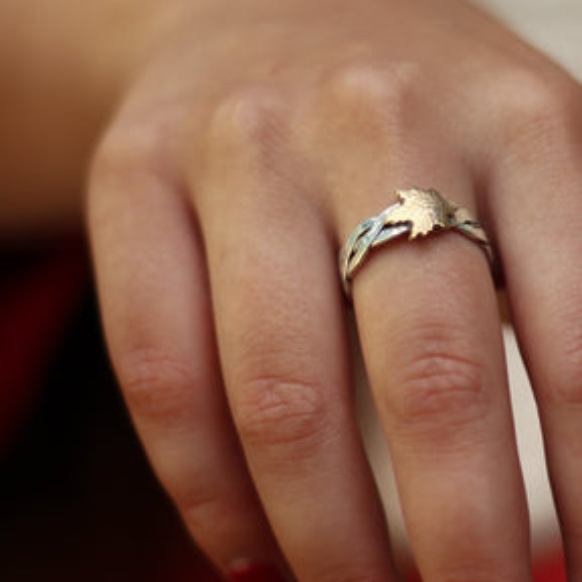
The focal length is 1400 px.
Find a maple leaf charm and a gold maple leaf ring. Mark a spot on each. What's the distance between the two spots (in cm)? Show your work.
Maple leaf charm: pixel (421, 211), depth ≈ 17.0 cm
Gold maple leaf ring: pixel (409, 227), depth ≈ 16.9 cm
Difference across the image ≈ 0.2 cm
Depth difference = 17.0 - 16.9 = 0.1 cm
Distance = √(difference across the image² + depth difference²) = √(0.2² + 0.1²) = 0.2 cm
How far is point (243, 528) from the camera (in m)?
0.187
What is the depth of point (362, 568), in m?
0.174
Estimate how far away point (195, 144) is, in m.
0.189
